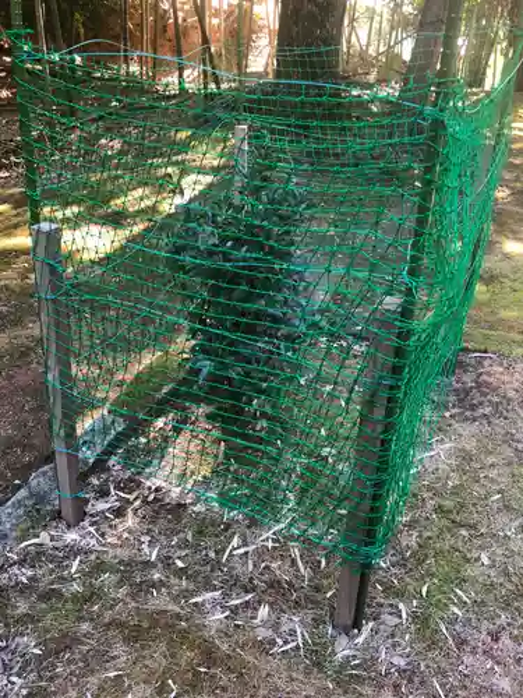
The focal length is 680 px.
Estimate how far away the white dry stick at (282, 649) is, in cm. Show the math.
Edge pixels: (270, 653), (297, 643)
Actual span ≈ 9.6 cm
Span in the image = √((297 - 270)² + (653 - 643)²) = 29 px
Distance = focal length · actual span / span in the image = 680 · 9.6 / 29 = 225.1 cm
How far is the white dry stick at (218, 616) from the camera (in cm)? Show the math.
Edge pixels: (207, 620), (229, 613)
Actual span ≈ 8.1 cm
Span in the image = √((229 - 207)² + (620 - 613)²) = 23 px
Distance = focal length · actual span / span in the image = 680 · 8.1 / 23 = 239.5 cm
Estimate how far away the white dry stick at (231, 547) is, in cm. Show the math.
Edge pixels: (239, 534), (222, 562)
Actual span ≈ 12.7 cm
Span in the image = √((239 - 222)² + (562 - 534)²) = 33 px
Distance = focal length · actual span / span in the image = 680 · 12.7 / 33 = 261.7 cm
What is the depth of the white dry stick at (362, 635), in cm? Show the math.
Edge pixels: (372, 621), (357, 645)
Actual span ≈ 9.5 cm
Span in the image = √((372 - 357)² + (645 - 621)²) = 28 px
Distance = focal length · actual span / span in the image = 680 · 9.5 / 28 = 230.7 cm
